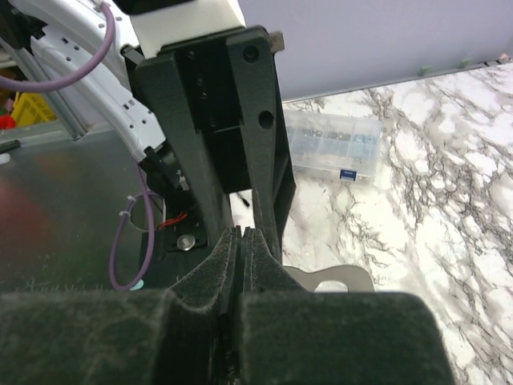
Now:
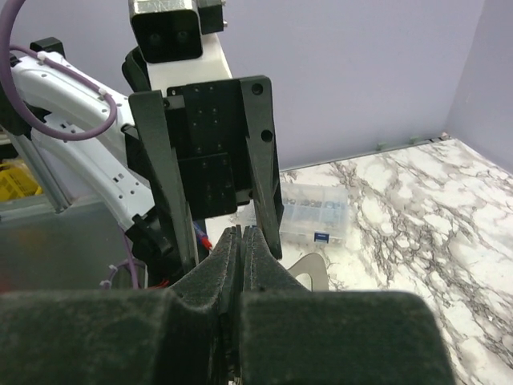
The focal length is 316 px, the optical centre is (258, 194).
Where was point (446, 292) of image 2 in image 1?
[479, 239]
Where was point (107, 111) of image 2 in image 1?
[104, 26]
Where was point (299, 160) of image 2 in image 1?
[329, 84]
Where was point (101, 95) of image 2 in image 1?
[97, 4]
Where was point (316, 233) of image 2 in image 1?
[342, 170]
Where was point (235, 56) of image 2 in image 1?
out of view
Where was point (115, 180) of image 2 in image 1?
[126, 107]
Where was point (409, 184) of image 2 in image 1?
[452, 117]
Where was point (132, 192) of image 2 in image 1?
[144, 121]
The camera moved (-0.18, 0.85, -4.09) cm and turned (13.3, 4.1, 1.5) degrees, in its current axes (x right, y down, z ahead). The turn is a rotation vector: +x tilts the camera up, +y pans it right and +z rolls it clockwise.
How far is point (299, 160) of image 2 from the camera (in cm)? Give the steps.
Same point in image 1: (329, 84)
Lens distortion: small
Corrected for the turn = (329, 84) rotated by (-13.3, -4.1, -1.5) degrees = (301, 161)
Shift in x = 301 - 299 = 2 px, too small to triangulate
Depth: about 86.0 cm
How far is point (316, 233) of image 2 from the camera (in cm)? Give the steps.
Same point in image 1: (342, 170)
Lens distortion: small
Corrected for the turn = (342, 170) rotated by (-13.3, -4.1, -1.5) degrees = (319, 242)
Shift in y = 242 - 233 = 9 px, too small to triangulate
Depth: about 56.8 cm
